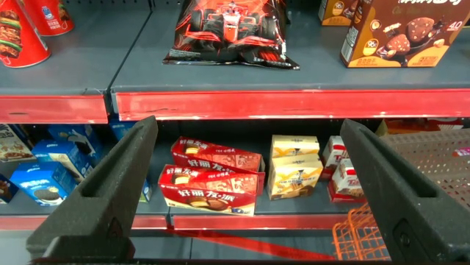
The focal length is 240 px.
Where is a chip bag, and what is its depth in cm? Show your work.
Pixel: (230, 30)
Endpoints: (175, 34), (285, 34)
Span in pixels = 285 - 175 = 110 px
Physical span ≈ 16.6 cm
Distance = focal length × physical span / span in pixels = 240 × 16.6 / 110 = 36.2 cm
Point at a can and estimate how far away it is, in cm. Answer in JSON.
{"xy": [25, 51], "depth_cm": 36.3}
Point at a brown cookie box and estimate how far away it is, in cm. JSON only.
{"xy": [404, 32], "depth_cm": 35.2}
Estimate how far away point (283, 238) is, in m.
0.733
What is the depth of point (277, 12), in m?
0.345
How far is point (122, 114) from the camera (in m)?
0.351
